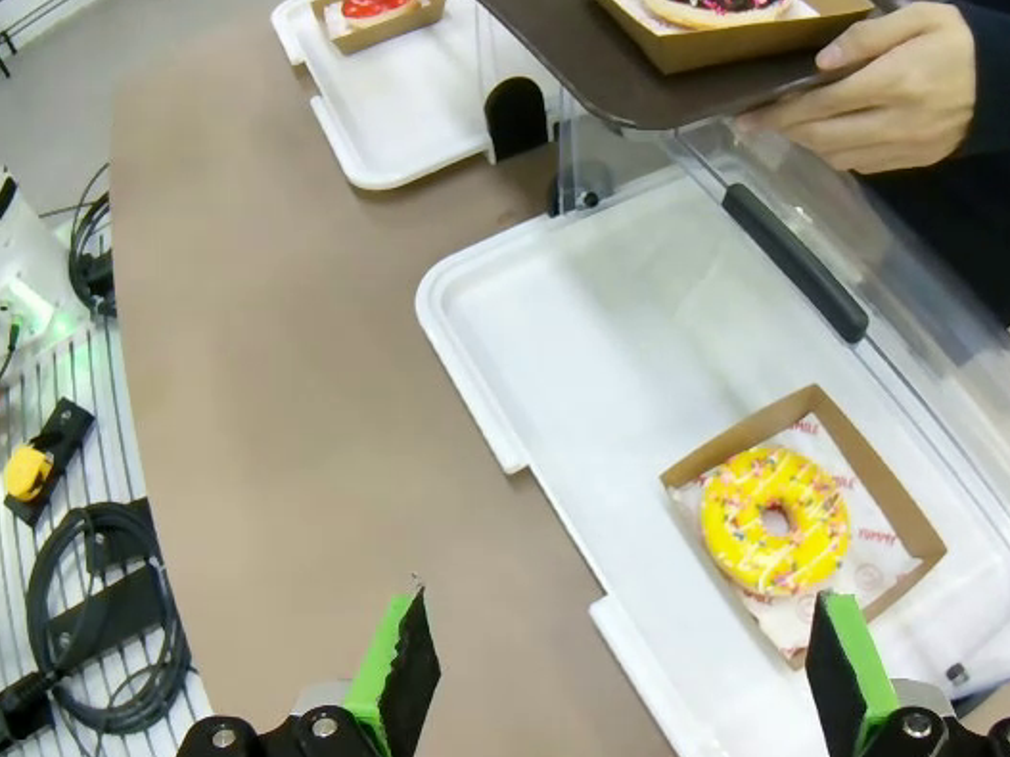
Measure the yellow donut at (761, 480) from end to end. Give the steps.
True size ≈ 9.0 cm
Opposite edges: (744, 453), (805, 588)
Size in the image = √((805 - 744)² + (588 - 453)²) = 148 px
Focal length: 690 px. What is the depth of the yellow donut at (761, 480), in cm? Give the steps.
Depth = focal length · true size / size in the image = 690 · 9.0 / 148 = 42.0 cm
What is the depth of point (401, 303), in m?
0.520
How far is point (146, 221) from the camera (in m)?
0.575
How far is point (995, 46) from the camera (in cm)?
28.4
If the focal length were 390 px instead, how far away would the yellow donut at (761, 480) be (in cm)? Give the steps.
Depth = focal length · true size / size in the image = 390 · 9.0 / 148 = 23.7 cm
